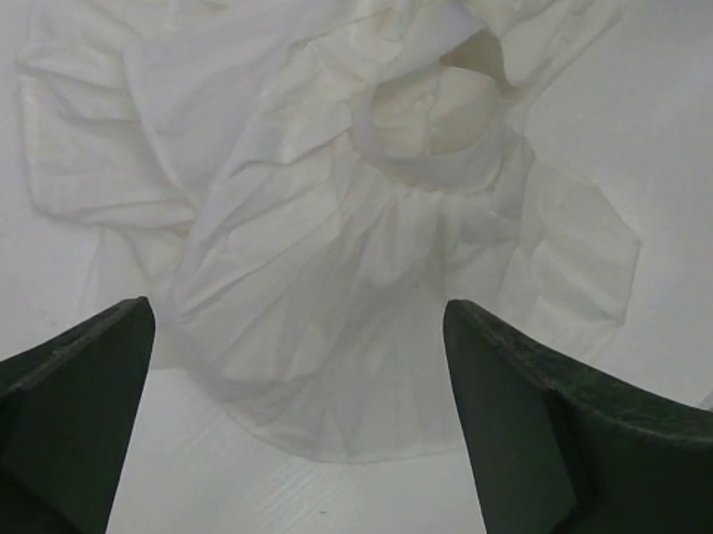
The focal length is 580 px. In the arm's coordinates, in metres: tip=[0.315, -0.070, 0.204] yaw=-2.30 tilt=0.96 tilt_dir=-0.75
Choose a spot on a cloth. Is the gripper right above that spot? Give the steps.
Cloth: pixel (283, 79)
Going straight down, the gripper lands at: (300, 299)
Offset right in the picture ≈ -0.008 m
Offset up in the picture ≈ 0.103 m
Picture right, in the arm's axes = (cos(yaw), sin(yaw)) = (cos(-2.30), sin(-2.30)) = (-0.666, -0.746)
Picture up, in the arm's axes = (-sin(yaw), cos(yaw)) = (0.746, -0.666)
Move = offset right × picture right + offset up × picture up = -0.008 × (-0.666, -0.746) + 0.103 × (0.746, -0.666) = (0.082, -0.063) m
Target = tip + move = (0.315, -0.070) + (0.082, -0.063) = (0.397, -0.133) m
Distance to move = √(0.082² + (-0.063)²) = 0.103 m
Lined up (within 0.02 m)? 0.103 ≥ 0.02, so no
